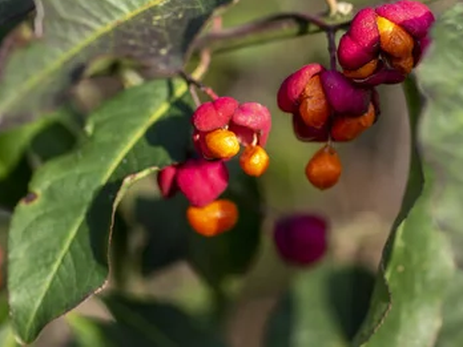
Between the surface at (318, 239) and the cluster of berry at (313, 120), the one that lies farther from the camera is the surface at (318, 239).
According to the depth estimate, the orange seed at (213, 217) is 20 cm from the camera.
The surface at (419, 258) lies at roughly 20 cm from the camera.
